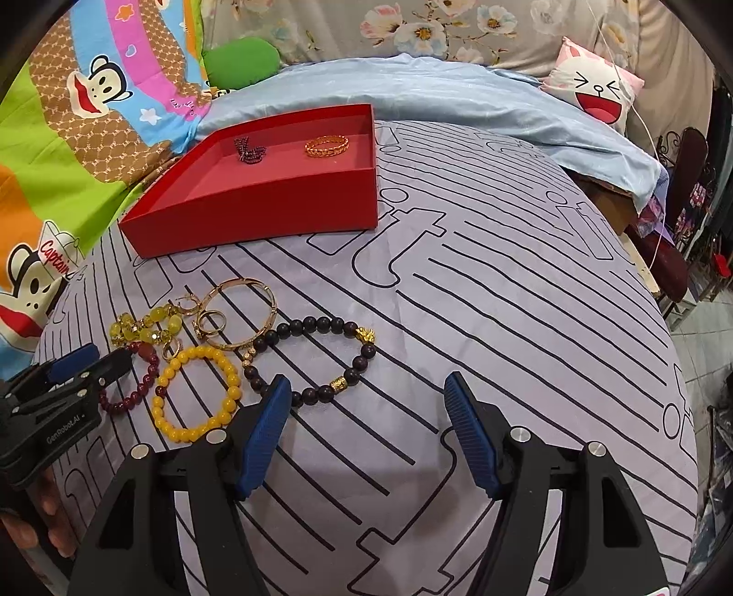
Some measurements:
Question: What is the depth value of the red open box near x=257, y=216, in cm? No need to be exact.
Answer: 19 centimeters from the camera.

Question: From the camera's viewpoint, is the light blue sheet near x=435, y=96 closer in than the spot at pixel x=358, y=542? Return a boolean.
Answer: False

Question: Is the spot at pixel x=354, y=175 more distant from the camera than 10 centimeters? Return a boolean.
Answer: True

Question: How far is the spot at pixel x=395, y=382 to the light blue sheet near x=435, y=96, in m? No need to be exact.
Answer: Estimated: 0.53 meters.

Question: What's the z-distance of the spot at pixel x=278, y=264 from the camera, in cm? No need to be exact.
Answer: It's roughly 20 centimeters from the lens.

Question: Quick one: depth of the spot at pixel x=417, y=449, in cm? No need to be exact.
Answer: About 12 centimeters.

